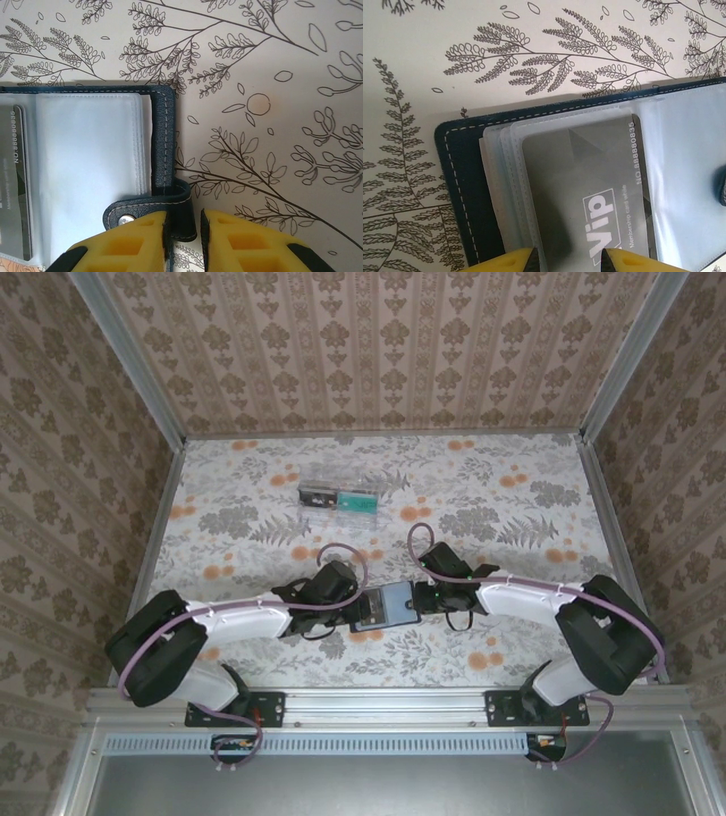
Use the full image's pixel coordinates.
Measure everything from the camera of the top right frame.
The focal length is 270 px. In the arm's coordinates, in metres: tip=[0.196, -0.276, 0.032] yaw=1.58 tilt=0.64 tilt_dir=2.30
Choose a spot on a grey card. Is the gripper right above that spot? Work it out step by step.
Grey card: pixel (576, 177)
Where the gripper would land: (559, 253)
Offset right in the image ≈ 0.008 m
Offset up in the image ≈ 0.029 m
Image right, in the arm's axes = (cos(yaw), sin(yaw)) = (cos(1.58), sin(1.58)) = (-0.009, 1.000)
Image up, in the arm's axes = (-sin(yaw), cos(yaw)) = (-1.000, -0.009)
Move = offset right · image right + offset up · image up = 0.008 · (-0.009, 1.000) + 0.029 · (-1.000, -0.009) = (-0.029, 0.008) m
Target = tip + move = (0.196, -0.276) + (-0.029, 0.008) = (0.167, -0.268) m
Length of the move = √((-0.029)² + 0.008²) = 0.030 m
Lined up (within 0.02 m)? 0.030 ≥ 0.02, so no
